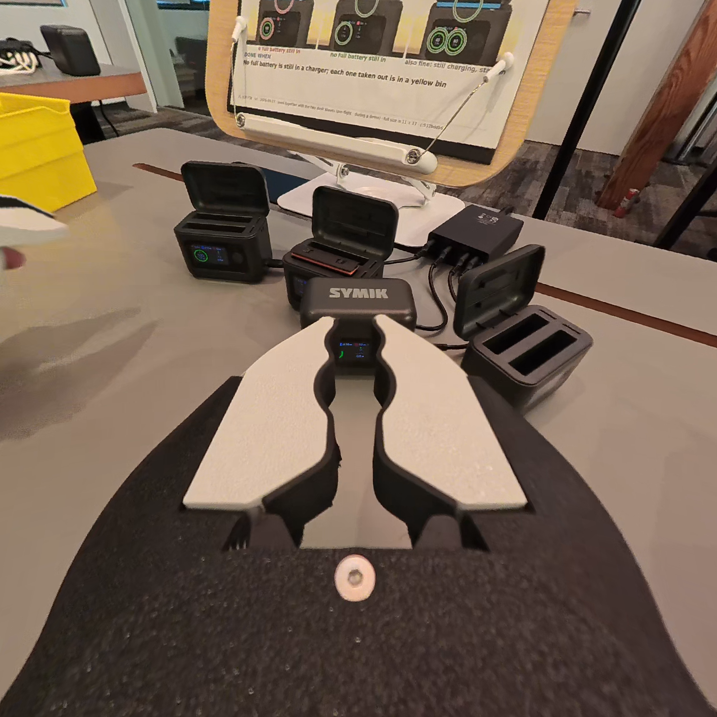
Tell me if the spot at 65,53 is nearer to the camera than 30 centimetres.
No.

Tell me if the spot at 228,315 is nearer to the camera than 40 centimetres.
Yes.

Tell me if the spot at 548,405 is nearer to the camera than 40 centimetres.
Yes.

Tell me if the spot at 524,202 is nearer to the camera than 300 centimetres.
Yes.

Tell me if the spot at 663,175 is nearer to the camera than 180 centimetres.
No.

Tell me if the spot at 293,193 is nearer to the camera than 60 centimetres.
Yes.

